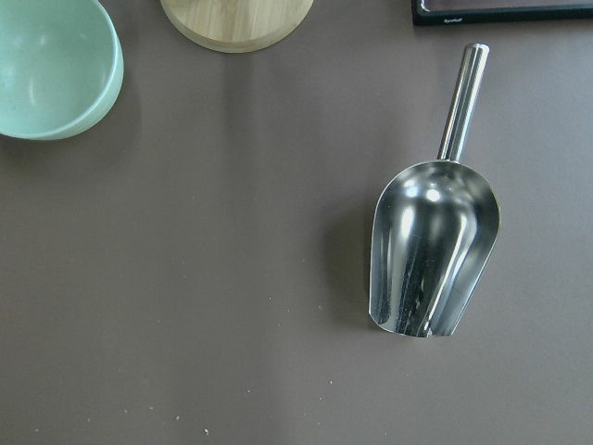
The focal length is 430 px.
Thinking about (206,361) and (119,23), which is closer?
(206,361)

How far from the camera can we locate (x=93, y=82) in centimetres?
38.8

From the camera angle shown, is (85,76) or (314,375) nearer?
(314,375)

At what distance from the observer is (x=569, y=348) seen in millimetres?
361

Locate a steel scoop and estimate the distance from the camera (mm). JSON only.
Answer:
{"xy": [430, 250], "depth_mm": 353}

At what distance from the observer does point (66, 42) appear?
38.3 cm

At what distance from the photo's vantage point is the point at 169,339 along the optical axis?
14.60 inches

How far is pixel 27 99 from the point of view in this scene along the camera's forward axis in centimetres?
38.3

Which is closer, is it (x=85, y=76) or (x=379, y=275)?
(x=379, y=275)

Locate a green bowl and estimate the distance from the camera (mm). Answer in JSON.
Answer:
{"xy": [45, 64], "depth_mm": 388}

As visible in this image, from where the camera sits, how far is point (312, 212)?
379mm

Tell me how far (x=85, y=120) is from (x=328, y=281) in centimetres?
23.8

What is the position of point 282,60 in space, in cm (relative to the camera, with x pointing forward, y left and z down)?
(39.3, 1.4, -14.7)

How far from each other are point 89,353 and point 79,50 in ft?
0.884

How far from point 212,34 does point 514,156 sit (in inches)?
11.43

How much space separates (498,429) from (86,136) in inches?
17.33

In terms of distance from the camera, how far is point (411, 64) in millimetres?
390

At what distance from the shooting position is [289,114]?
1.274 feet

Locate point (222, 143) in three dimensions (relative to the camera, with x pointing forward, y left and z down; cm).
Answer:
(38.7, 6.8, -7.0)
